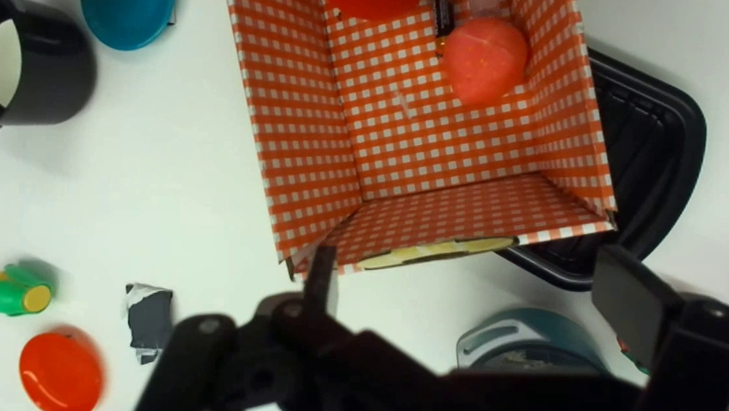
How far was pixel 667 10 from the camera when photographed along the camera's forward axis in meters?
0.32

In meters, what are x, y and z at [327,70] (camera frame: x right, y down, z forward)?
(-0.027, -0.098, 0.347)

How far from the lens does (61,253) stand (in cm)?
48.4

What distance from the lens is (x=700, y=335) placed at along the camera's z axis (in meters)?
0.10

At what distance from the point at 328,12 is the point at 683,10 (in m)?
0.24

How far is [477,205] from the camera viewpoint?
29.0 cm

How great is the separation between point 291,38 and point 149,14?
0.632 feet

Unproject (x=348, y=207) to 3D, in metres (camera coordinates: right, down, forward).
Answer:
(-0.011, 0.001, 0.337)

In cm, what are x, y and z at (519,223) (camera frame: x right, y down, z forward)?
(8.2, 1.0, 25.2)

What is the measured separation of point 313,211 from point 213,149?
0.17 m

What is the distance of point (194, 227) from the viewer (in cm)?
44.0

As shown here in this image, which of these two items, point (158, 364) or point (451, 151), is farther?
point (451, 151)

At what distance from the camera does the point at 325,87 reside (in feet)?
1.12

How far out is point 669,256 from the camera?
0.34m

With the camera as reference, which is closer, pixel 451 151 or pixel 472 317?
pixel 451 151

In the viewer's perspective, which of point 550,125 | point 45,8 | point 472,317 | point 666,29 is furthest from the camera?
point 45,8

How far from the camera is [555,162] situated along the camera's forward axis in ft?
0.92

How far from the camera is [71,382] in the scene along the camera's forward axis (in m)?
0.50

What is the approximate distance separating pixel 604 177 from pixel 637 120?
0.423 ft

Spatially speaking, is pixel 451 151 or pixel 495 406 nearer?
pixel 495 406

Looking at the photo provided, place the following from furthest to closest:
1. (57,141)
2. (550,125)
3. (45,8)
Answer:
(57,141), (45,8), (550,125)

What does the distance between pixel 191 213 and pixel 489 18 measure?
0.30m

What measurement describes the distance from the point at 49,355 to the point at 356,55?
0.44 metres
